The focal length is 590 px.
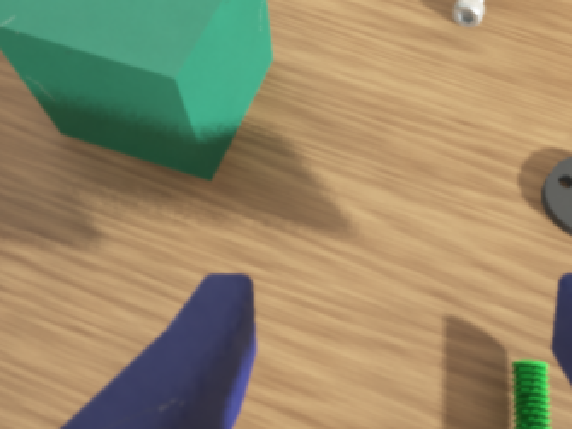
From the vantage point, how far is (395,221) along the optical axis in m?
0.15

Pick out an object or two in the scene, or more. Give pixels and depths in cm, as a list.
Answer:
- block (140, 31): 12.4 cm

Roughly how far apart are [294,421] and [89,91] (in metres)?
0.09

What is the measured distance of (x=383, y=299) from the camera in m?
0.14

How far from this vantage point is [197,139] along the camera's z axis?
0.14 metres

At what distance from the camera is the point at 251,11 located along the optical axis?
145mm

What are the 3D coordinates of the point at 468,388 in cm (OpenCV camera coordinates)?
(4.1, 3.9, 13.2)

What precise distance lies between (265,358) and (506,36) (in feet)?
0.39

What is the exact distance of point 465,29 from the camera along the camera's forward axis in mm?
176

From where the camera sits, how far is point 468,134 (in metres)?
0.16

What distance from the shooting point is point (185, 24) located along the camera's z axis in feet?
0.41

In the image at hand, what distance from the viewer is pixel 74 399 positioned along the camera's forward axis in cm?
13.8

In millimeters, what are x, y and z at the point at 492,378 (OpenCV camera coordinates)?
(47, 37, 133)
